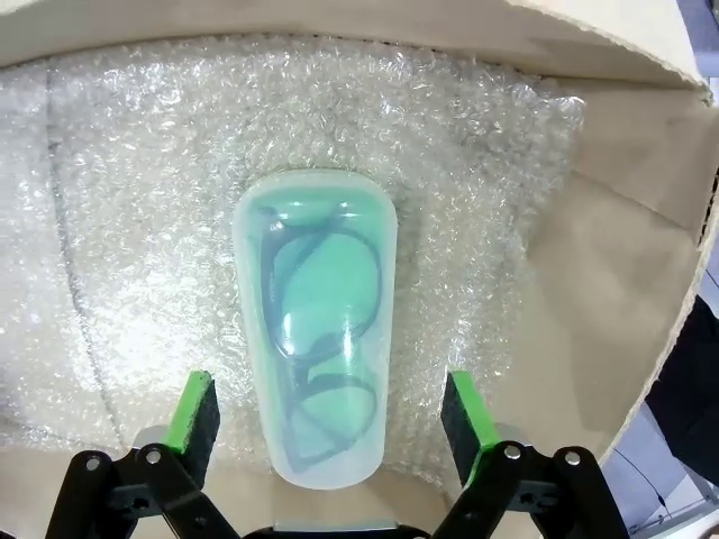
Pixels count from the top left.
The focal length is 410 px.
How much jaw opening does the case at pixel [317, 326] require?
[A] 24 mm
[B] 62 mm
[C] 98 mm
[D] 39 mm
[B] 62 mm
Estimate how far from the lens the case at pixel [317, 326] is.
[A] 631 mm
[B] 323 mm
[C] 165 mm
[C] 165 mm
